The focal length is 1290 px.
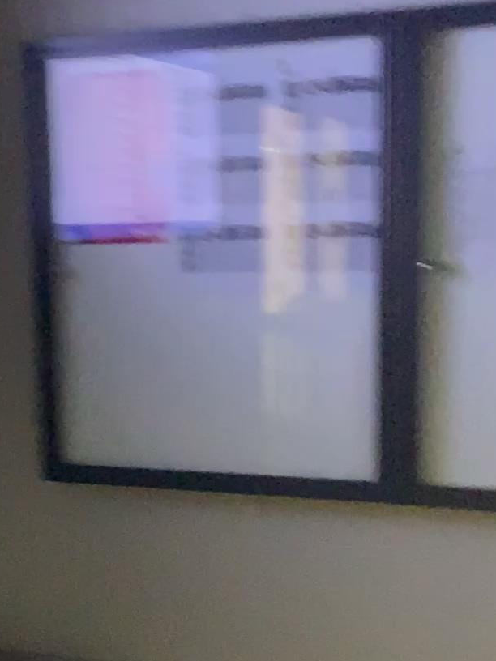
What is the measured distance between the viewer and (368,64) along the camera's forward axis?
303 centimetres

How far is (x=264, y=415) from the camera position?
3.22 meters

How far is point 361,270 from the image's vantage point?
10.1ft

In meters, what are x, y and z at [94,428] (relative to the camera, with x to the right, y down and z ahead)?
(-0.41, 0.26, 3.41)

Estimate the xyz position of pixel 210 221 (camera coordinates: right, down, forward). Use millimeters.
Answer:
(-94, -267, 3222)

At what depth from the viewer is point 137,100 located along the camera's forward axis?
3.27 metres

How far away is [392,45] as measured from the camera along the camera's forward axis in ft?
9.79

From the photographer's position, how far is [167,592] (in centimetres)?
336

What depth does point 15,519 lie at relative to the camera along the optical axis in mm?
3514

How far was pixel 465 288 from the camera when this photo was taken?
2995 mm

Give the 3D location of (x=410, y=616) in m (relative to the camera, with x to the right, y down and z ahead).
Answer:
(0.40, 0.70, 3.11)

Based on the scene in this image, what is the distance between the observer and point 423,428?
3.06 m
